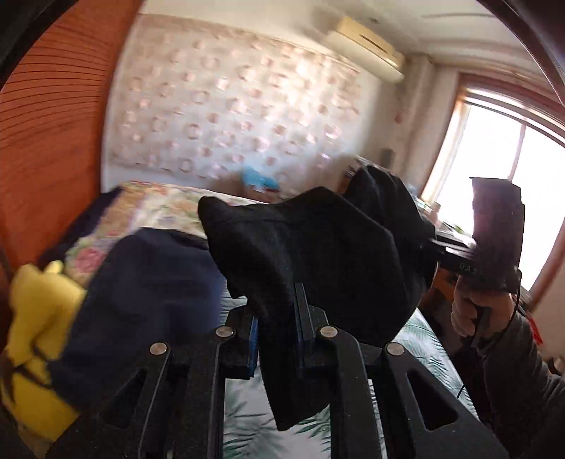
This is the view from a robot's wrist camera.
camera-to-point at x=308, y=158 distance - 6.2 feet
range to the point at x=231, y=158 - 5.6 feet
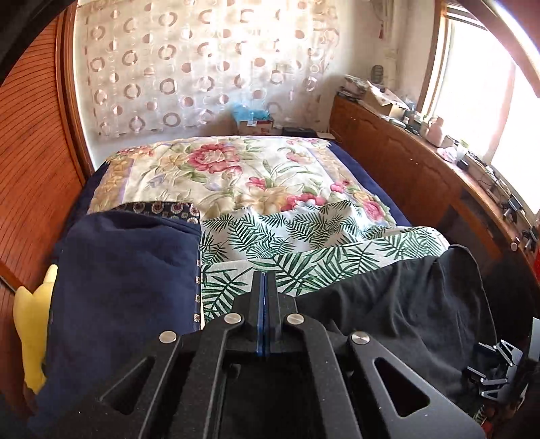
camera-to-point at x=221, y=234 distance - 1.9 feet
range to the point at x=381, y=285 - 0.8 feet
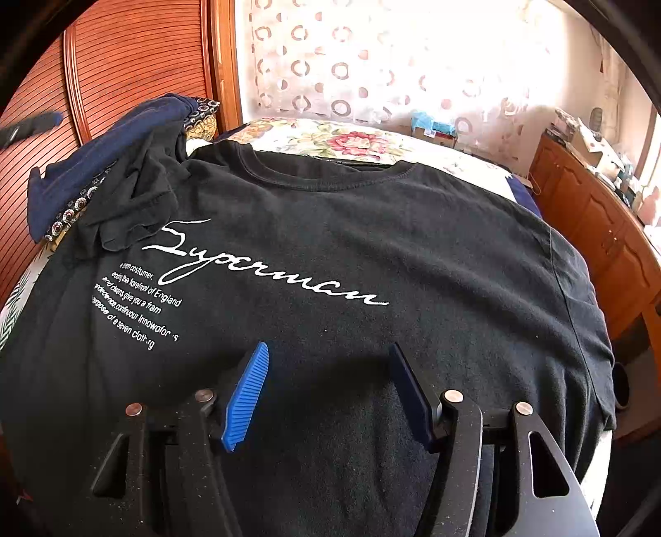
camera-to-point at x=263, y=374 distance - 0.3 feet
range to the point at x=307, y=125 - 3.6 feet
